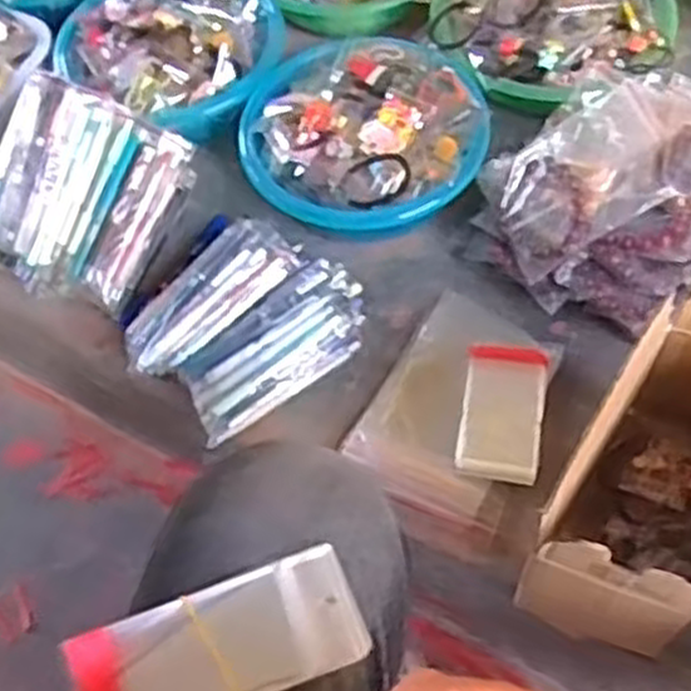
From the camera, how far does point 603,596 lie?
552 millimetres

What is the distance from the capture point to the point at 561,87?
85.6 centimetres

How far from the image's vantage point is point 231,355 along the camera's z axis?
0.751 metres

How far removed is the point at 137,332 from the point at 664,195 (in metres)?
0.448

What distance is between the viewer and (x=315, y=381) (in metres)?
0.754

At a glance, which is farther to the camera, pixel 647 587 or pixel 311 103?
pixel 311 103

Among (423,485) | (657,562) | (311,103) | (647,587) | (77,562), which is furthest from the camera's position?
(77,562)

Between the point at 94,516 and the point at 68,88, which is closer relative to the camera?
the point at 68,88

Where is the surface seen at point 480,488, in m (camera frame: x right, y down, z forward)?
(0.109, 0.115, 0.714)

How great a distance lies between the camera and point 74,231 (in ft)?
2.582

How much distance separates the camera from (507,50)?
869 millimetres

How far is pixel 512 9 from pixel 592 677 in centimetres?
61.9

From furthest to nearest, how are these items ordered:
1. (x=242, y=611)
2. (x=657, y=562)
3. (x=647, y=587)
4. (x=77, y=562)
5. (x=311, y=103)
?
(x=77, y=562), (x=311, y=103), (x=657, y=562), (x=647, y=587), (x=242, y=611)

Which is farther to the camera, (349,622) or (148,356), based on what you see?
(148,356)

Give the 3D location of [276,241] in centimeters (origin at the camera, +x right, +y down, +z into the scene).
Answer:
(-6.1, -9.2, 81.0)

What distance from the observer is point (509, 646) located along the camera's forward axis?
0.783m

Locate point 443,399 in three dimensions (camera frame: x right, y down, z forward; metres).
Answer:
(0.082, 0.045, 0.753)

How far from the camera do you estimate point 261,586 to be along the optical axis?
0.398 m

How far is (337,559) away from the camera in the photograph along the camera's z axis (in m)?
0.413

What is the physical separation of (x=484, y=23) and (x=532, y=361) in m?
0.349

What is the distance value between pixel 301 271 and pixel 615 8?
1.344 feet

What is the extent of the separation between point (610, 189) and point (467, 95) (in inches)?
6.28

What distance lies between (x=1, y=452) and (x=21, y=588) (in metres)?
0.162
